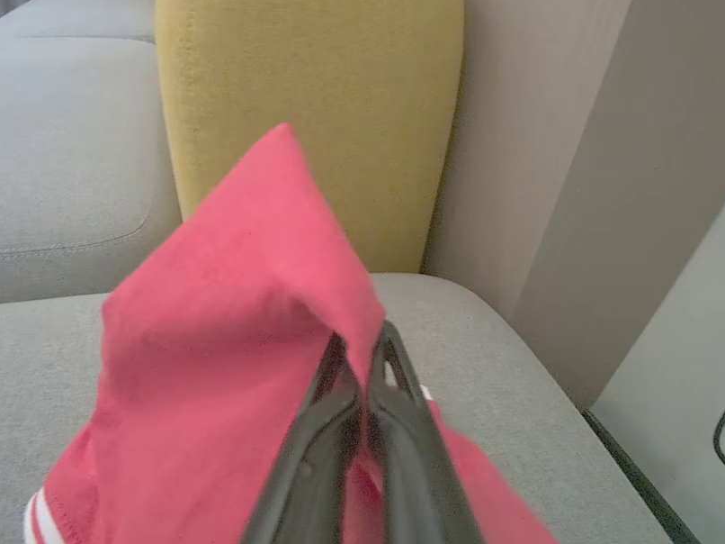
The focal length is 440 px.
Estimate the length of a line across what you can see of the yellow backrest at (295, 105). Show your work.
True size ≈ 29.7 cm
Edges: (165, 105), (453, 105)
Apparent size = 453 - 165 = 288 px
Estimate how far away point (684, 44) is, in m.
0.336
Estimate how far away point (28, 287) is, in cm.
49.0
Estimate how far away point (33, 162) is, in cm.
58.8
